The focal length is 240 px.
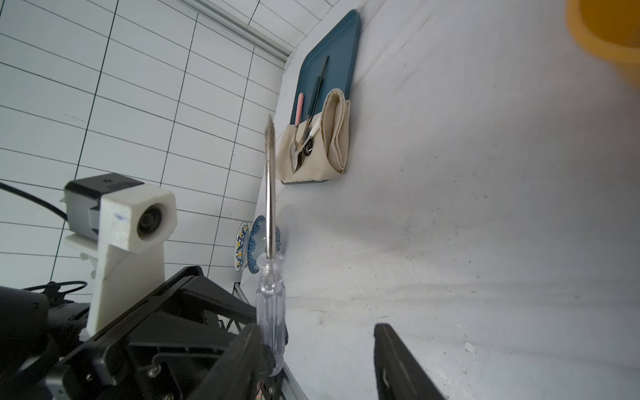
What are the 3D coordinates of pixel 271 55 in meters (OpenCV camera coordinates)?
(-0.161, -0.450, 0.785)

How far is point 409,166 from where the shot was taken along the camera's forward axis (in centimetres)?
28.3

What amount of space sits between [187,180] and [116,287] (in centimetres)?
62.4

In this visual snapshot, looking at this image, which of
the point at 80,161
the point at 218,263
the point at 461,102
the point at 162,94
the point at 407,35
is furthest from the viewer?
the point at 218,263

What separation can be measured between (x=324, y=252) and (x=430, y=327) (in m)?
0.198

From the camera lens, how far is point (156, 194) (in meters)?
0.123

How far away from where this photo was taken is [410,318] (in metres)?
0.243

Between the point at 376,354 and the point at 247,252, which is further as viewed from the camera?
the point at 247,252

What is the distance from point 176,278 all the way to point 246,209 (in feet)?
2.047

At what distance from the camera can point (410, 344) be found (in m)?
0.237

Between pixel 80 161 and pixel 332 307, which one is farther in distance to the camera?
pixel 80 161

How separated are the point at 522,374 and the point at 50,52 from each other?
939 mm

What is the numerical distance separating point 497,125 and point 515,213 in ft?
0.251

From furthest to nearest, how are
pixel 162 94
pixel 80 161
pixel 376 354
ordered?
pixel 162 94 > pixel 80 161 > pixel 376 354

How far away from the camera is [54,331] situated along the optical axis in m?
0.146

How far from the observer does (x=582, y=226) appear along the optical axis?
6.17 inches

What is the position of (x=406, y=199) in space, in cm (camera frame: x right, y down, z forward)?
(10.2, -0.1, 27.9)

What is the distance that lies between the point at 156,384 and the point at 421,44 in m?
0.401

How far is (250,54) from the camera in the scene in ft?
2.468

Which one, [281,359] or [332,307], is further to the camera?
[332,307]

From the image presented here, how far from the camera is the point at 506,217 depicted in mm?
192

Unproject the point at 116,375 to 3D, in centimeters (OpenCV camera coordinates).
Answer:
(-9.9, 8.0, 11.3)

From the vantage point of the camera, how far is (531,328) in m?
0.167
